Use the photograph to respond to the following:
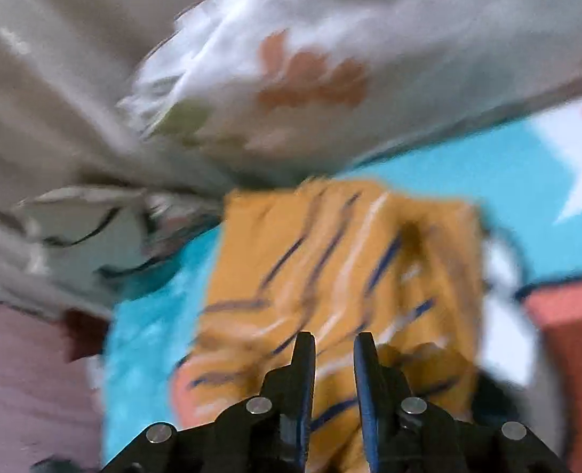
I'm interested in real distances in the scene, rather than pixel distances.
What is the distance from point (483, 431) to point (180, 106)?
271 mm

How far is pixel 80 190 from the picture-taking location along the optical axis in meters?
0.383

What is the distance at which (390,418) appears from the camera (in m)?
0.072

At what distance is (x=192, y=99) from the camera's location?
0.227 metres

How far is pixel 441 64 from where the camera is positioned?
0.166 meters

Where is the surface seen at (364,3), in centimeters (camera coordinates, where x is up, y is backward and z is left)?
(13.0, -14.6, -3.6)

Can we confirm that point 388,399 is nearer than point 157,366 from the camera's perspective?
Yes

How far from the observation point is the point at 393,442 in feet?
0.209

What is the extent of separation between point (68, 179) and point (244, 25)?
0.346 metres

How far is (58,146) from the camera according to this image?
0.335 m

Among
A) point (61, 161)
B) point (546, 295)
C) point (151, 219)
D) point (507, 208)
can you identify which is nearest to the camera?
point (546, 295)

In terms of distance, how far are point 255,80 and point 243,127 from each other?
5.0cm

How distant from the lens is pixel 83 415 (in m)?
1.427

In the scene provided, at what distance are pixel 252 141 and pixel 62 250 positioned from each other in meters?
0.309

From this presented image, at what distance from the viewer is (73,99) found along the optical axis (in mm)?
281

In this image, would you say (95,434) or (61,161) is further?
(95,434)

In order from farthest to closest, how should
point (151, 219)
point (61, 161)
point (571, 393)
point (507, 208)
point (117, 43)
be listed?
point (151, 219)
point (61, 161)
point (117, 43)
point (507, 208)
point (571, 393)

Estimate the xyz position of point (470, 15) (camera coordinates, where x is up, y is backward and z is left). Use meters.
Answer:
(0.127, -0.132, -0.095)

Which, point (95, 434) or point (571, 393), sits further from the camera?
point (95, 434)

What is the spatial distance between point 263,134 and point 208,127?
4.5 cm

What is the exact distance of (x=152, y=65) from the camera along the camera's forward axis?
0.744 feet

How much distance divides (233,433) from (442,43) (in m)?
0.208

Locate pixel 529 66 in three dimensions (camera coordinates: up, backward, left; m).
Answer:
(0.114, -0.149, -0.149)
